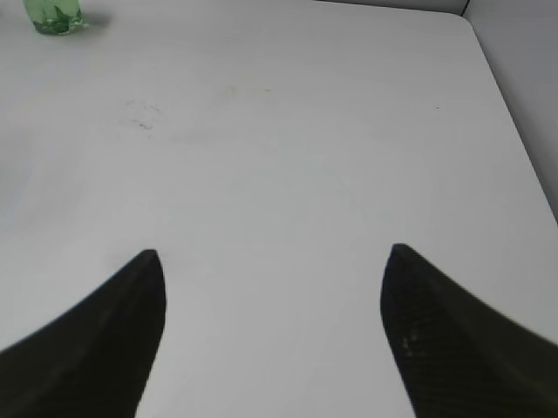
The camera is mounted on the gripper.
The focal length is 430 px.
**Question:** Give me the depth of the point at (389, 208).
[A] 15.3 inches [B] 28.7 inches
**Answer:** A

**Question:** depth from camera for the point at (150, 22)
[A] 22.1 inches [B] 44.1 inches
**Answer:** A

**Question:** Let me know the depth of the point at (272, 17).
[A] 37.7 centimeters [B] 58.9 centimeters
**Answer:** B

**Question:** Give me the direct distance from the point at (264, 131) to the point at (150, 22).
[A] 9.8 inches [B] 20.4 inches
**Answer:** A

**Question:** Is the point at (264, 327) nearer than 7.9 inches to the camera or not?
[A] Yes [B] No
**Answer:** B

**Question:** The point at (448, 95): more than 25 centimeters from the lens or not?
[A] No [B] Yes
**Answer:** B

